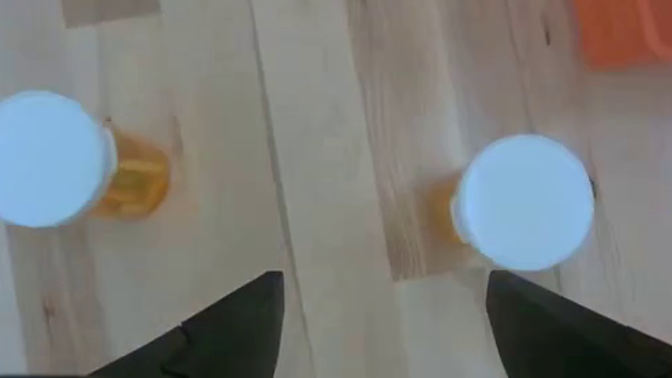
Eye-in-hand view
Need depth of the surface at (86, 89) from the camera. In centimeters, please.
21.5 cm.
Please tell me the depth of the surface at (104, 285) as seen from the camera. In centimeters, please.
20.8 cm.
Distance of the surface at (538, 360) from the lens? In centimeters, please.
8.0 cm.
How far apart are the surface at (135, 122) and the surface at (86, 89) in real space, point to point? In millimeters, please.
29 mm.
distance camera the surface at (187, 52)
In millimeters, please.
215 mm.
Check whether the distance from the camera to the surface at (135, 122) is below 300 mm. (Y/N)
Y.
